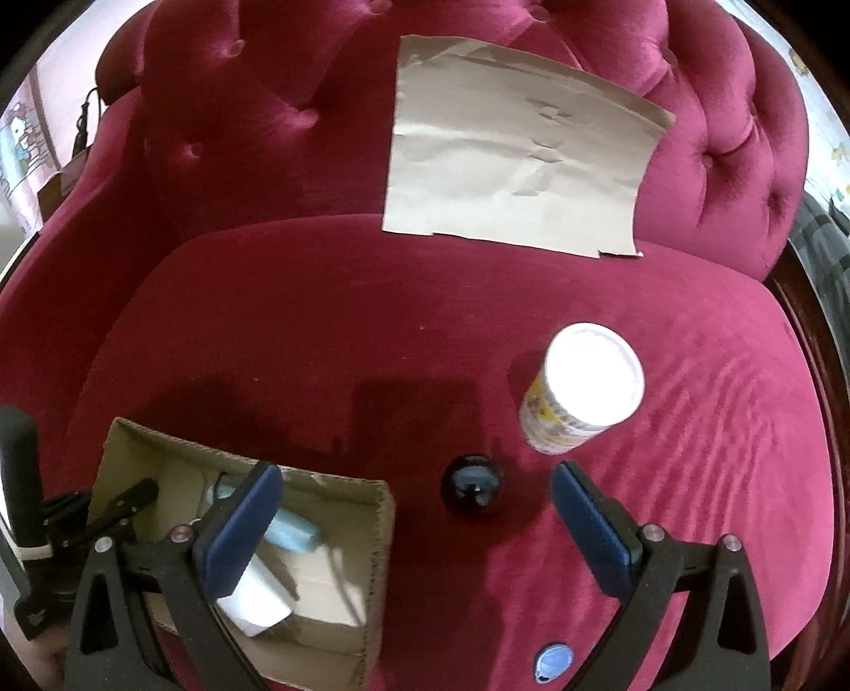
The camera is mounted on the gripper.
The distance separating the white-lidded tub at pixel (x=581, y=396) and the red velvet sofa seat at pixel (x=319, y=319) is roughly 8.8in.
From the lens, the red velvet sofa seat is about 11.0in away.
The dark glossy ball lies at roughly 6.8in from the camera.
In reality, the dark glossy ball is 1.3in wide.
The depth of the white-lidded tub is 6.1in.
